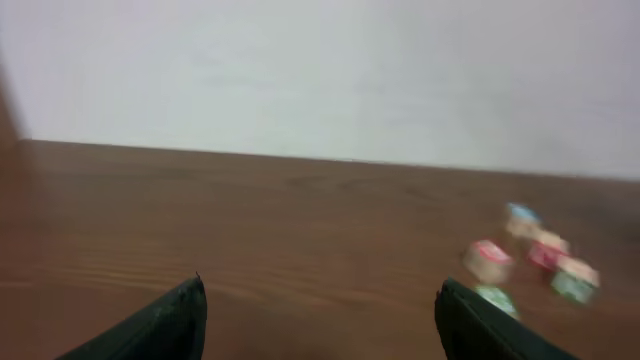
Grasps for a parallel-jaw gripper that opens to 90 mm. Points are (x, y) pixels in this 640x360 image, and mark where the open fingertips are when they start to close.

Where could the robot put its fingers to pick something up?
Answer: [[459, 255], [514, 279]]

